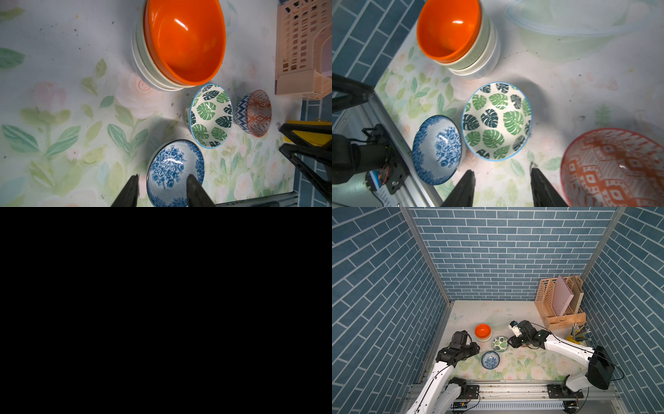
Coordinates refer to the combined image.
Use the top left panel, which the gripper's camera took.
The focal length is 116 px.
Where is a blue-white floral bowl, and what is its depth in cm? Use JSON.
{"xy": [175, 172], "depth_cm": 24.6}
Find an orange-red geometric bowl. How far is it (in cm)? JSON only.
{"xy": [257, 114], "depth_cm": 34.9}
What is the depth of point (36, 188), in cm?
16.4
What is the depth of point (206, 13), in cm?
15.2
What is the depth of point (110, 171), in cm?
20.5
